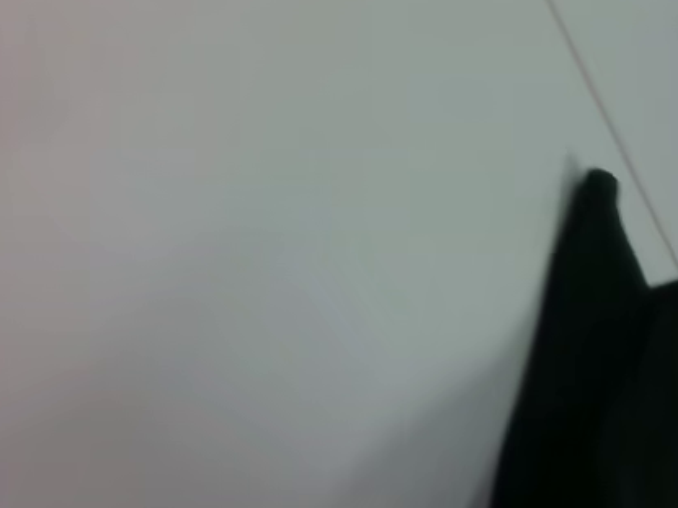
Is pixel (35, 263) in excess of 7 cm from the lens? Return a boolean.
true
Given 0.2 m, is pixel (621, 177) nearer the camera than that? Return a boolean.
false
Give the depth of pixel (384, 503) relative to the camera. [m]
Roughly 0.196 m.
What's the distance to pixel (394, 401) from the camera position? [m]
0.209 m or so.
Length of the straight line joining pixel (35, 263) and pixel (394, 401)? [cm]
Estimated: 9.0 cm.
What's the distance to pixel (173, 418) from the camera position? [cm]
The depth is 15.6 cm.
